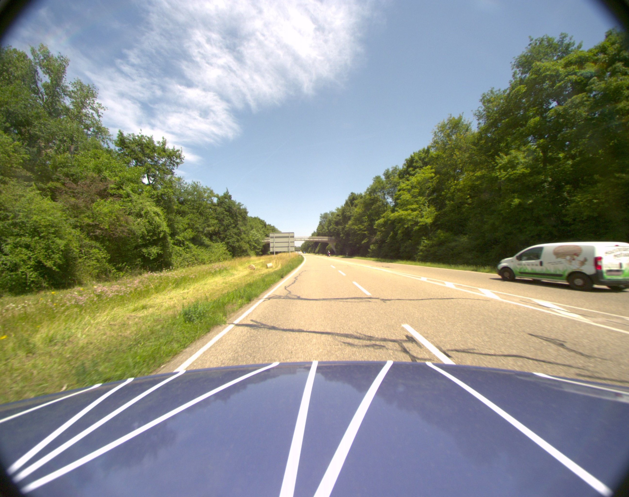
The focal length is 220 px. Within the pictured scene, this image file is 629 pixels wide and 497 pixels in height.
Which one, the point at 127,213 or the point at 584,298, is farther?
the point at 127,213

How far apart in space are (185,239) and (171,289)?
22.4 m

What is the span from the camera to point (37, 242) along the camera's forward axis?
9.77 meters

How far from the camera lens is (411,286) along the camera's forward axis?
9.36m

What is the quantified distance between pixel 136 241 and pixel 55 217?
642 cm

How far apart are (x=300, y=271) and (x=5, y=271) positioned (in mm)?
14328

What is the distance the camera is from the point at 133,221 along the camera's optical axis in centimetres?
1707

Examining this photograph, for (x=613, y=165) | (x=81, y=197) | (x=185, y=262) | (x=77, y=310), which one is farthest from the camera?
(x=185, y=262)

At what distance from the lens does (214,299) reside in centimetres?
812

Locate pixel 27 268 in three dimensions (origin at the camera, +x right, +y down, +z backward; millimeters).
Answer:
(-12253, 723, -9400)

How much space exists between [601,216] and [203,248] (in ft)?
140

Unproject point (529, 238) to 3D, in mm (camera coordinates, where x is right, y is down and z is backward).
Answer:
(14138, -818, -14623)

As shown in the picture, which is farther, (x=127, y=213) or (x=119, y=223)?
(x=127, y=213)

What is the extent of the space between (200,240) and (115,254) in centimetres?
2635

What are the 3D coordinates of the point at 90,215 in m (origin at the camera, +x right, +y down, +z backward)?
(-13.54, -2.14, -13.30)

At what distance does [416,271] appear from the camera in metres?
15.9

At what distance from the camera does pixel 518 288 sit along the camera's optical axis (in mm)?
8591

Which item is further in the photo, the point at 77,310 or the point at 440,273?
the point at 440,273

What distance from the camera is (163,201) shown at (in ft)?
76.0

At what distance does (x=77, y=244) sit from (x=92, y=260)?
123cm

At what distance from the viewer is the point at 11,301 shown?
27.7 ft

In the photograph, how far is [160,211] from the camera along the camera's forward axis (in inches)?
767

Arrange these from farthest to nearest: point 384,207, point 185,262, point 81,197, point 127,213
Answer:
point 384,207 → point 185,262 → point 127,213 → point 81,197
